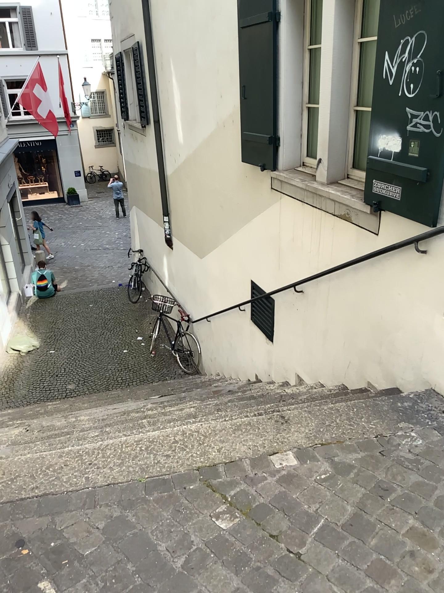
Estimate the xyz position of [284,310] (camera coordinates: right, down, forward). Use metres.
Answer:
(0.58, 0.19, 4.50)

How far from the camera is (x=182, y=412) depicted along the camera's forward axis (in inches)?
128

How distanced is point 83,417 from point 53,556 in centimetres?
225

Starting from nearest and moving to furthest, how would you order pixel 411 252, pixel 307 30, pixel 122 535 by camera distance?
pixel 122 535, pixel 411 252, pixel 307 30

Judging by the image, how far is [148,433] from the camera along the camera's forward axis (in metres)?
2.47

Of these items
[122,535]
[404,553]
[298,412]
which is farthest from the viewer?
[298,412]

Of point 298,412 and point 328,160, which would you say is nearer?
point 298,412

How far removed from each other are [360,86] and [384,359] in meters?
1.75

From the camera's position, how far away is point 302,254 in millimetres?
3982

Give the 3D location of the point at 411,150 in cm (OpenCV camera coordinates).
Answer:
(96, -70, 247)

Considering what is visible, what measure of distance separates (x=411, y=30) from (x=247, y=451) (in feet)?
6.98

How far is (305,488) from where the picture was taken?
6.47 feet

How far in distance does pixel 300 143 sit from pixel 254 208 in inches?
31.6

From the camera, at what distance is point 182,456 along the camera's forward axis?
2201mm

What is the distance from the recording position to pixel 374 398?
262 centimetres

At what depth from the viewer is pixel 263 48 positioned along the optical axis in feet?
12.6

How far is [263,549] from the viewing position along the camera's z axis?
1.71 metres

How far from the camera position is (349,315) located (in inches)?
135

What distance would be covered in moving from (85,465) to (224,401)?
5.08 ft

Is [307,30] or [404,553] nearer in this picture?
[404,553]

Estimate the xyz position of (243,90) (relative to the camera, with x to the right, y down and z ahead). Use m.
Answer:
(0.18, -1.65, 4.08)

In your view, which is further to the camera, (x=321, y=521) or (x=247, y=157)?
(x=247, y=157)

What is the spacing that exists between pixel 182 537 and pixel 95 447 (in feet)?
2.29
